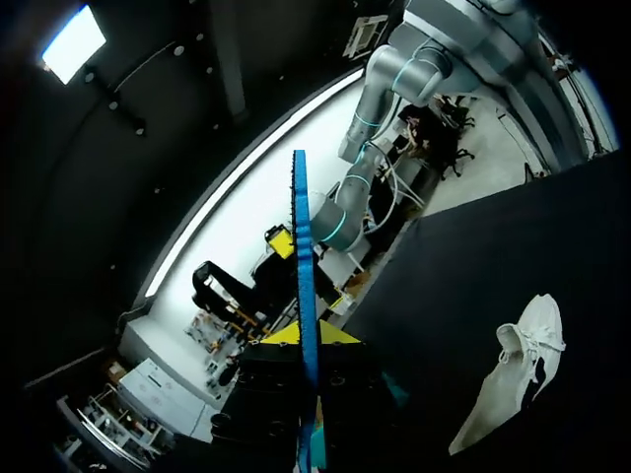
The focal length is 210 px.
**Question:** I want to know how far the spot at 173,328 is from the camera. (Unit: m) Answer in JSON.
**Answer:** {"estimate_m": 2.79}

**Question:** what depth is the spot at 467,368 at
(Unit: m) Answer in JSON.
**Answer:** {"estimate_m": 0.26}

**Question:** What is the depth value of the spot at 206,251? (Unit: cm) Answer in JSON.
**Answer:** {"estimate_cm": 300}

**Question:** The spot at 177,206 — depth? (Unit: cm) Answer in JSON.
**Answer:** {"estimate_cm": 264}

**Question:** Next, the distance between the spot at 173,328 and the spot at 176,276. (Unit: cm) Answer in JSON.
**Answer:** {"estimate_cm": 96}

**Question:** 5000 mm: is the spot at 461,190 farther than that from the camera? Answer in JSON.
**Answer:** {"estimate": false}

